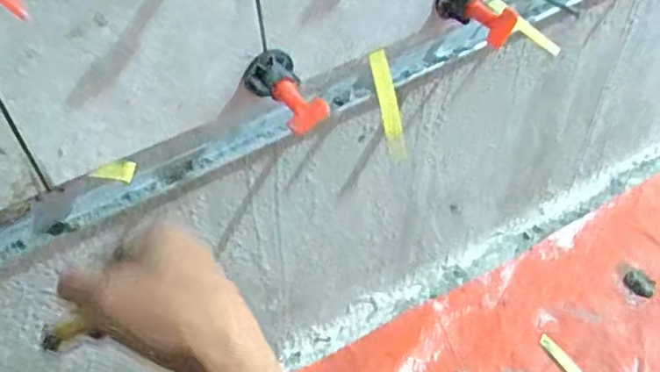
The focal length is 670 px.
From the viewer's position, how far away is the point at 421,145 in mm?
615

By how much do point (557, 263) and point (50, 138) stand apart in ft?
1.998

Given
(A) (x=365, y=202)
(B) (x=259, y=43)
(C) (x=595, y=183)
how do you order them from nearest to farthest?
(B) (x=259, y=43), (A) (x=365, y=202), (C) (x=595, y=183)

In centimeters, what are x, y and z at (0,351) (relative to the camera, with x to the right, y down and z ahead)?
(-24.2, 12.2, 49.2)

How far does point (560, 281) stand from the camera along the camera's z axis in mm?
780

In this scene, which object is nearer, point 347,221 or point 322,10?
point 322,10

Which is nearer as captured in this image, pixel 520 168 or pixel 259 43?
pixel 259 43

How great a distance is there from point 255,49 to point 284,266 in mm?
262

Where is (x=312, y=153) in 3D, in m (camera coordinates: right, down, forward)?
(-0.014, -0.026, 0.542)

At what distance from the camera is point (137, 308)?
317 millimetres

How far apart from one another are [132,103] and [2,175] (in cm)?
8.2

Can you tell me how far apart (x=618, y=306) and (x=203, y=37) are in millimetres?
587

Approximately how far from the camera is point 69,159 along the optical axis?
0.392 meters

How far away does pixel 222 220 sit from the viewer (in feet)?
1.757

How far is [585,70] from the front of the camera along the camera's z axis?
70.5cm

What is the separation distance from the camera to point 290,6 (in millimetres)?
409

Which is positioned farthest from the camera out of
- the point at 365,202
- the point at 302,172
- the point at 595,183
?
the point at 595,183

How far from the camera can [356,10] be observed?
439mm

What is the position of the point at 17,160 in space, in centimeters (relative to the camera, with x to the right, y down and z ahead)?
(-17.5, -1.4, 37.4)

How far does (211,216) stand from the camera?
524 mm

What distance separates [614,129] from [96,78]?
679 mm

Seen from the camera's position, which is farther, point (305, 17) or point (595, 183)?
point (595, 183)

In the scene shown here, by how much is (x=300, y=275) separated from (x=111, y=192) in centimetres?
24.5
